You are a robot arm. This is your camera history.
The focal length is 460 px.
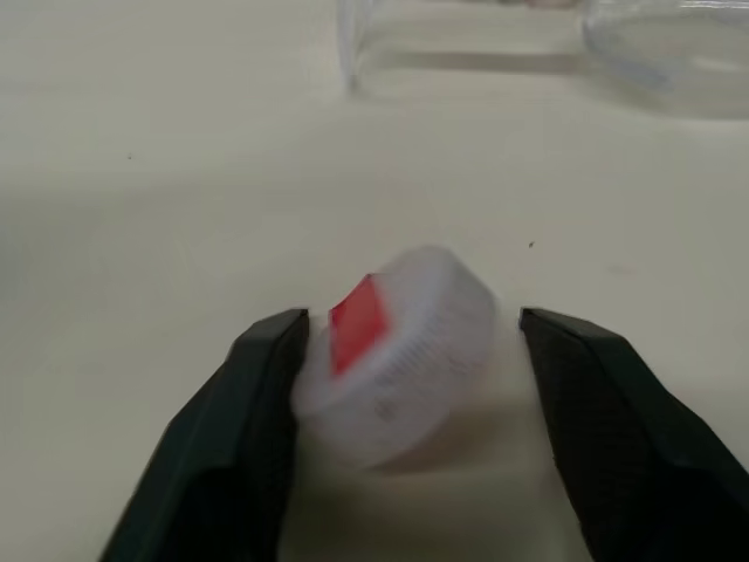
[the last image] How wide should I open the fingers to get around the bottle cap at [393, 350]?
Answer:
approx. 2.7 cm
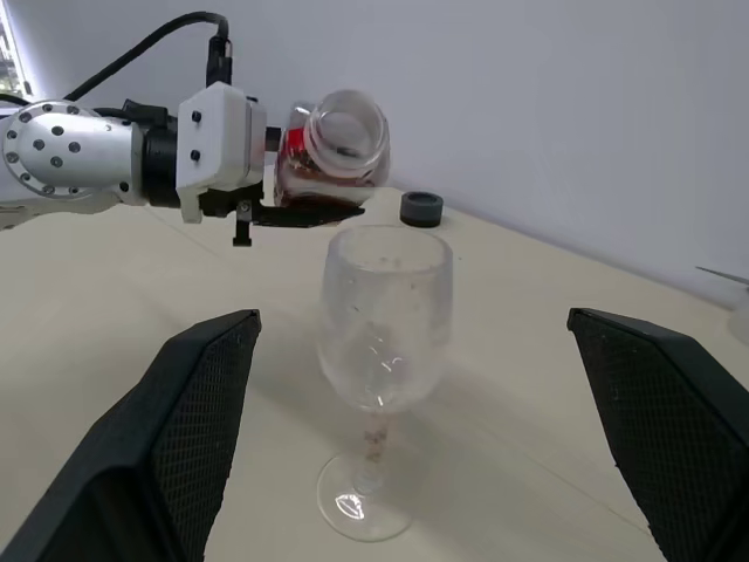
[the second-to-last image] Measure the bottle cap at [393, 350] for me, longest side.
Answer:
approx. 4.2 cm
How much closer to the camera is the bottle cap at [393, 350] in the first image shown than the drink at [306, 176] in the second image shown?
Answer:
17.8 cm
